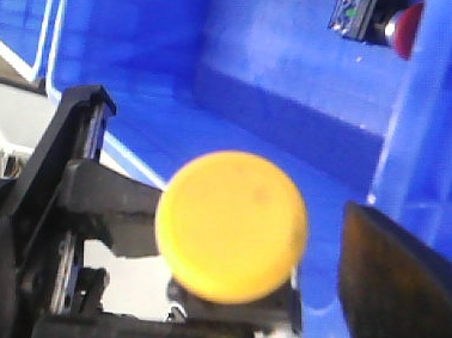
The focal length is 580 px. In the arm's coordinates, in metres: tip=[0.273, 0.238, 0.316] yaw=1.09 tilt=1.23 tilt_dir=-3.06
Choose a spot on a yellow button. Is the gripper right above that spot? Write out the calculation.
Yellow button: pixel (231, 216)
Where the gripper would land: (283, 273)
Error right in the picture ≈ -0.007 m
Error up in the picture ≈ 0.014 m
Picture right, in the arm's axes = (cos(yaw), sin(yaw)) = (cos(1.09), sin(1.09)) = (0.462, 0.887)
Picture up, in the arm's axes = (-sin(yaw), cos(yaw)) = (-0.887, 0.462)
Move = error right · picture right + error up · picture up = -0.007 · (0.462, 0.887) + 0.014 · (-0.887, 0.462) = (-0.016, 0.000) m
Goal = tip + move = (0.273, 0.238) + (-0.016, 0.000) = (0.257, 0.238) m
Distance to move = √((-0.016)² + 0.000²) = 0.016 m
Lined up (within 0.02 m)? 0.016 < 0.02, so yes
